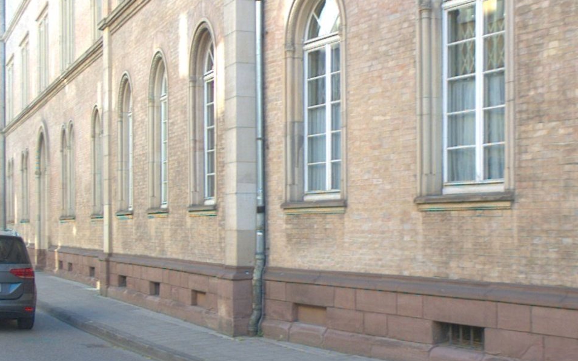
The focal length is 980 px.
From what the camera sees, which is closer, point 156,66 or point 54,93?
point 156,66

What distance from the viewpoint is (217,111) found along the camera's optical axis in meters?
15.0

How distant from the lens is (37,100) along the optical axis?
36038 mm

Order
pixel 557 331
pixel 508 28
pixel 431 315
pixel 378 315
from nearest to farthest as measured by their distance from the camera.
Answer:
pixel 557 331 → pixel 508 28 → pixel 431 315 → pixel 378 315

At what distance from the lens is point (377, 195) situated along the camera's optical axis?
1168 centimetres

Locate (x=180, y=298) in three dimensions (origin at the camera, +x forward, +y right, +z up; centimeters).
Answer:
(1678, -185, -192)

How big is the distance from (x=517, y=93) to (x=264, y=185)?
5.06 m

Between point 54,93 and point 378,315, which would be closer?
point 378,315

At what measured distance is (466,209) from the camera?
10.3 meters

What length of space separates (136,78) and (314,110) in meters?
7.81

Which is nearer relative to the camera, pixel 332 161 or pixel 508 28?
pixel 508 28

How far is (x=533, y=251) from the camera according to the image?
9.42 metres

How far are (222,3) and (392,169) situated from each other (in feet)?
16.0

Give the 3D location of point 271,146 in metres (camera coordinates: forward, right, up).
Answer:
(13.92, -0.25, 0.45)

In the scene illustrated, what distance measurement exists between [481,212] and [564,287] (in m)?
1.37

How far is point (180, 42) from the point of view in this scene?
56.0ft

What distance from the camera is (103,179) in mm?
25195

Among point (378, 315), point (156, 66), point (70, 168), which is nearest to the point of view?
point (378, 315)

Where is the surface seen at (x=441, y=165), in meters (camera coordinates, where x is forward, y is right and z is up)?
(10.89, 1.70, 0.16)

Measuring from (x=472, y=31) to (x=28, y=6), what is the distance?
31365 mm

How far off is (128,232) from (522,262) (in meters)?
12.8

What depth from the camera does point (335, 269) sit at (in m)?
12.4

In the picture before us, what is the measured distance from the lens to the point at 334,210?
40.9 feet
